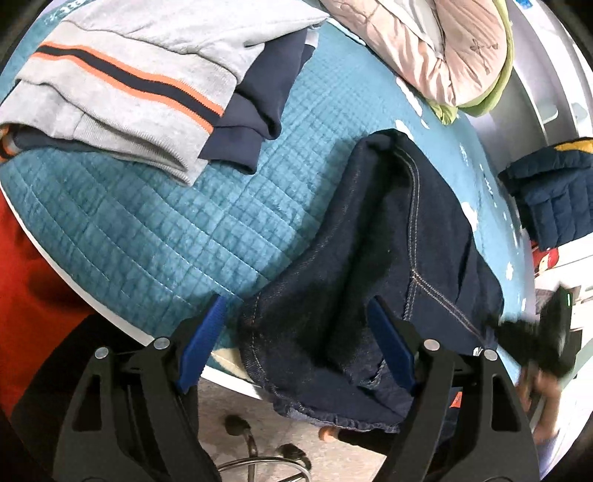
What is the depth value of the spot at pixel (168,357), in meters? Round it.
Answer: 0.06 m
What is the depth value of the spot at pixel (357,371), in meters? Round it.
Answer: 0.10 m
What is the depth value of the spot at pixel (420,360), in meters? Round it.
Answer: 0.06 m
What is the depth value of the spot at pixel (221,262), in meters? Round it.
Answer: 0.12 m
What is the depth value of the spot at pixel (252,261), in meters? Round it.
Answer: 0.12 m
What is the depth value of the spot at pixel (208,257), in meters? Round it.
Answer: 0.11 m
